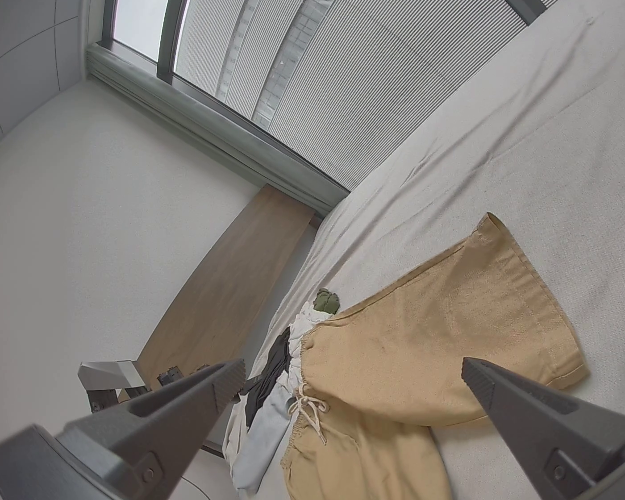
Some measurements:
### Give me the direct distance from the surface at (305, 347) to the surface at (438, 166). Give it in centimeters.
approx 52.8 cm

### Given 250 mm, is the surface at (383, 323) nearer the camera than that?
No.

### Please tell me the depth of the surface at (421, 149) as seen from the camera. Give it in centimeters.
Around 66.8 cm.

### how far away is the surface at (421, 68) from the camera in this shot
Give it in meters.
It's 0.827 m away.

